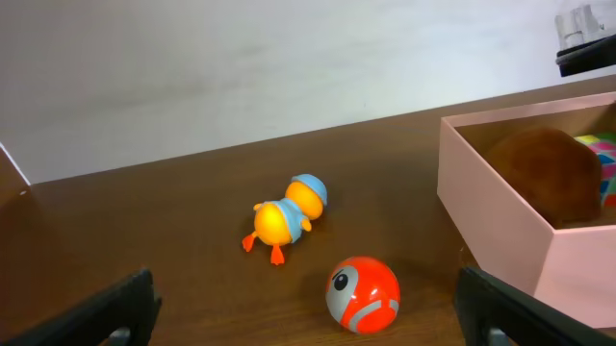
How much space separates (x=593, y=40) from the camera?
0.814 feet

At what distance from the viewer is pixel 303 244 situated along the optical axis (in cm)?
35.5

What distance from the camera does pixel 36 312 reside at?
334 millimetres

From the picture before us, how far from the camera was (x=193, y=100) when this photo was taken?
583 millimetres

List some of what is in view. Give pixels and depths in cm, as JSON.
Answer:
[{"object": "red ball toy", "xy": [363, 293], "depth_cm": 22.5}, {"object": "orange-and-blue duck toy", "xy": [286, 216], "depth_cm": 33.7}]

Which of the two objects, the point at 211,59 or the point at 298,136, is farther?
the point at 298,136

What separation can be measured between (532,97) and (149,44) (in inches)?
27.81

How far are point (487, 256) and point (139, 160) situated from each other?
2.062 ft

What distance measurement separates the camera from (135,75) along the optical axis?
554 millimetres

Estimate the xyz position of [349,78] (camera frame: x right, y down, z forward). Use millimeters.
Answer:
(76, -180, 586)

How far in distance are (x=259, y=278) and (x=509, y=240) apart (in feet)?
0.75

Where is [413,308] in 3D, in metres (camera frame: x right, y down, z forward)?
(0.088, 0.113, 0.263)

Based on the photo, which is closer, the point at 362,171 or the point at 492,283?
the point at 492,283

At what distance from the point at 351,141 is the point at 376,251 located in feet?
0.89

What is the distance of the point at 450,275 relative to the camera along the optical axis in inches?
11.20

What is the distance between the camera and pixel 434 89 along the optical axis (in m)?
0.61

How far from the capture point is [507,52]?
0.58 metres
